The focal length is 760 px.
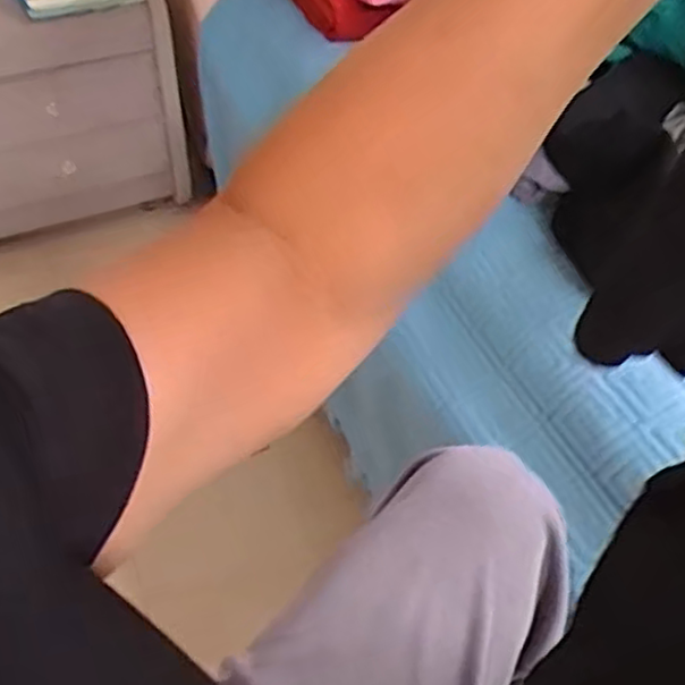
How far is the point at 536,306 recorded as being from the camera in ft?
2.372

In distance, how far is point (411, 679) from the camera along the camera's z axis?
19.60 inches

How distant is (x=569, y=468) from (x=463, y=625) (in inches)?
8.16

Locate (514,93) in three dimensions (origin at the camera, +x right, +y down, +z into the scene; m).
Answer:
(0.063, -0.091, 0.279)

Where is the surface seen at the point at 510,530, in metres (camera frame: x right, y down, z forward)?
(0.115, 0.128, 0.525)

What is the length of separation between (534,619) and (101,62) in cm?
112.4

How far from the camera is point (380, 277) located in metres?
0.322

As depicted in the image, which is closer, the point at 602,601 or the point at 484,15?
the point at 484,15

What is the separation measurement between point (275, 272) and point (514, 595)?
34.0 centimetres

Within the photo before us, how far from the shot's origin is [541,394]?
0.694 meters

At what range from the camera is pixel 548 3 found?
25.5 centimetres

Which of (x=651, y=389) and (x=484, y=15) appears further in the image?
(x=651, y=389)

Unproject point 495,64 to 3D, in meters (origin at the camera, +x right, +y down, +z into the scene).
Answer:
(0.055, -0.100, 0.272)

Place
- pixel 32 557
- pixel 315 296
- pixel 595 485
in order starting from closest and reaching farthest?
pixel 32 557 → pixel 315 296 → pixel 595 485

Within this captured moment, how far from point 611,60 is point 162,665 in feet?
2.662

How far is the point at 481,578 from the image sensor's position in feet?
1.681

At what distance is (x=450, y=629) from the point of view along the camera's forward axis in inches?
19.92

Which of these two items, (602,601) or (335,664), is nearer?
(602,601)

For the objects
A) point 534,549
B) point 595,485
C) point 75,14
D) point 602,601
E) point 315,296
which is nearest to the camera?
point 315,296

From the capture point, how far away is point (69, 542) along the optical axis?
233 millimetres

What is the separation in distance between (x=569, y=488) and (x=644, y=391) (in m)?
0.106

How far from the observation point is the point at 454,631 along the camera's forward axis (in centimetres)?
50.6

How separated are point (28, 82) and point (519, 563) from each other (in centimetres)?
105.8
